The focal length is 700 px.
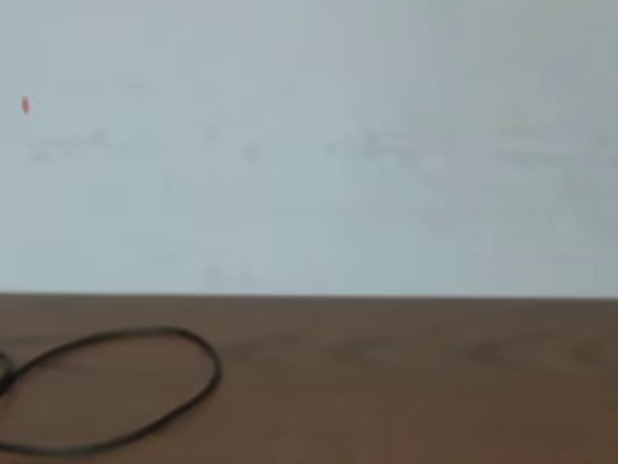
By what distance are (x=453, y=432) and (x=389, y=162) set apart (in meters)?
0.251

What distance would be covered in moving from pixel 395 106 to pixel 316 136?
0.237 ft

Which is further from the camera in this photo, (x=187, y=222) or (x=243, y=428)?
(x=187, y=222)

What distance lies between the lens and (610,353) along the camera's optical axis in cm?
57.1

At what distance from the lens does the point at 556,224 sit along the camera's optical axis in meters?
0.636

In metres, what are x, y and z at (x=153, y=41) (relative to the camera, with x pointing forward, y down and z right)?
(0.587, -0.149, -0.120)

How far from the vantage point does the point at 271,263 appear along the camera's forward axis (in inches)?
25.59

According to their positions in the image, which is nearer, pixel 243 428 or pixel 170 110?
pixel 243 428

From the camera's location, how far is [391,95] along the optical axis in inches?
23.52

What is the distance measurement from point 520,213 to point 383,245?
0.131 metres

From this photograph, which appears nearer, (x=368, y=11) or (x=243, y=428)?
(x=243, y=428)

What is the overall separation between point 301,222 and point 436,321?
15.0cm

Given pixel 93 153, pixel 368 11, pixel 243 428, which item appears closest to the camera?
pixel 243 428

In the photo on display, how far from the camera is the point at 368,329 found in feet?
1.981

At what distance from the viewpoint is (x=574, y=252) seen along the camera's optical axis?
0.646 meters

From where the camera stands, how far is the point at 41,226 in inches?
25.18

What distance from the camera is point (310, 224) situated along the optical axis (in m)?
0.638

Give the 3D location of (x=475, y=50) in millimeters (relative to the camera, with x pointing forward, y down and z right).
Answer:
(584, -151, 140)

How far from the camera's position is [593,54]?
0.583 metres

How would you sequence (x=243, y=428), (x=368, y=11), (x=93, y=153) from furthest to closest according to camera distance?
(x=93, y=153) → (x=368, y=11) → (x=243, y=428)

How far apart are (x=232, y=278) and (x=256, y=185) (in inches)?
3.58

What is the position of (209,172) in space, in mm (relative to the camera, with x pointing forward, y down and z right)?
(622, -49, -83)

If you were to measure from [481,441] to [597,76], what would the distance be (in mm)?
335
